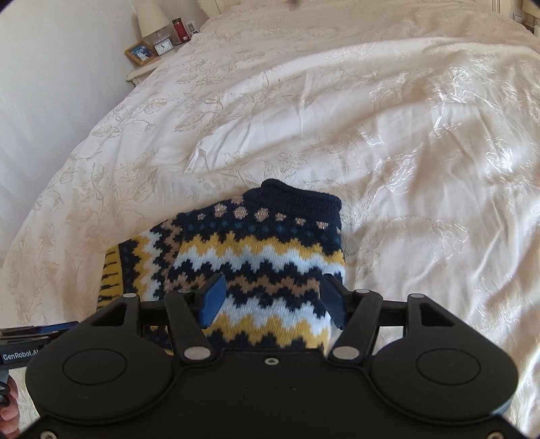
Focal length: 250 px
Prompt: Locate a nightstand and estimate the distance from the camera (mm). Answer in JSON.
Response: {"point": [148, 68], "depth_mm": 1200}

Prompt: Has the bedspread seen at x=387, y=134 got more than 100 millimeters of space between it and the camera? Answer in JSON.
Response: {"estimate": true}

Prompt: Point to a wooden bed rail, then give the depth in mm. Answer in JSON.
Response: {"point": null, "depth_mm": null}

